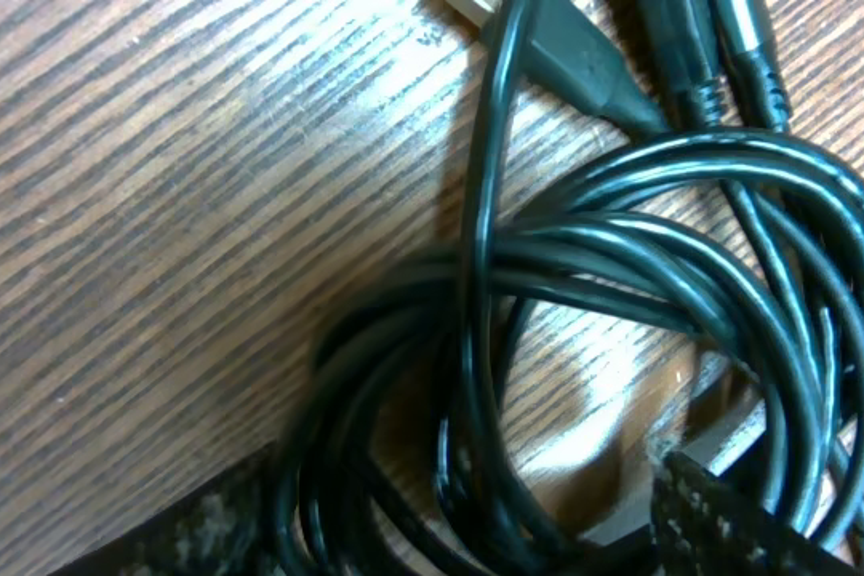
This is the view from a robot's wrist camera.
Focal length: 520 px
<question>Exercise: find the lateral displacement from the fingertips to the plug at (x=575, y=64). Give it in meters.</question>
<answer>Right: 0.016 m</answer>
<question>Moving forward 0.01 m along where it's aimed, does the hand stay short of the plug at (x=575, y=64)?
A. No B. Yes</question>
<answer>B</answer>
